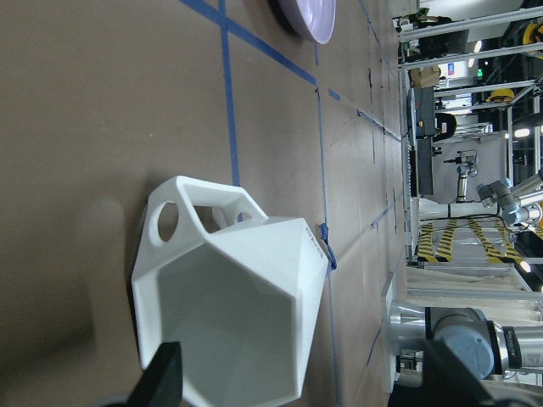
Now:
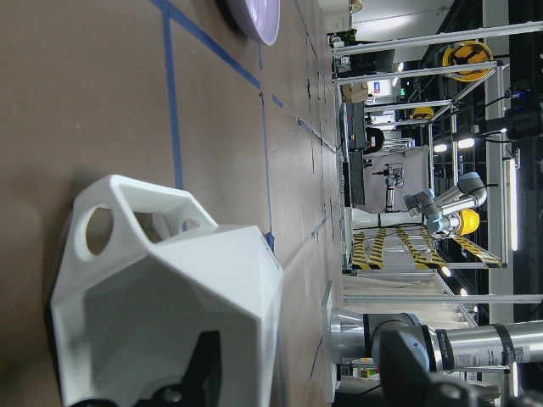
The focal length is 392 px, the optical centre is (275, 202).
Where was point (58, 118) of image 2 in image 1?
[135, 130]
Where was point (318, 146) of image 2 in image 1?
[380, 135]
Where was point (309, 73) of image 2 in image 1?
[370, 62]
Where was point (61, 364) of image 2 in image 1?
[139, 327]
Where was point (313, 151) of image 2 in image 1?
[374, 141]
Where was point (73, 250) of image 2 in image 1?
[148, 237]
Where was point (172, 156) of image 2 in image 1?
[230, 155]
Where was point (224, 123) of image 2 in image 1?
[279, 121]
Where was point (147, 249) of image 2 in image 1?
[204, 238]
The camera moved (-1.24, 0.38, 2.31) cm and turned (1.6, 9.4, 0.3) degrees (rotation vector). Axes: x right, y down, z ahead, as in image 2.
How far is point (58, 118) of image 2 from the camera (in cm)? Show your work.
Same point in image 1: (135, 130)
Lens distortion: small
With the camera's turn undone = (135, 130) rotated by (-1.6, -9.4, -0.3) degrees = (58, 137)
Shift in y = 137 − 118 = 19 px
Pixels from centre = 137 − 202 = -65 px
Depth = (focal length × move down − pixels from centre × move ahead) / shift = (392 × 0.38 − (-65) × 2.31) / 19 = (148.96 − (-150.15)) / 19 = 299.11 / 19 = 15.7 cm
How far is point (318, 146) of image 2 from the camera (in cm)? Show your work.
Same point in image 1: (380, 135)
Lens distortion: small
With the camera's turn undone = (380, 135) rotated by (-1.6, -9.4, -0.3) degrees = (313, 148)
Shift in x = 313 − 318 = -5 px, too small to triangulate
Depth ≈ 111.4 cm
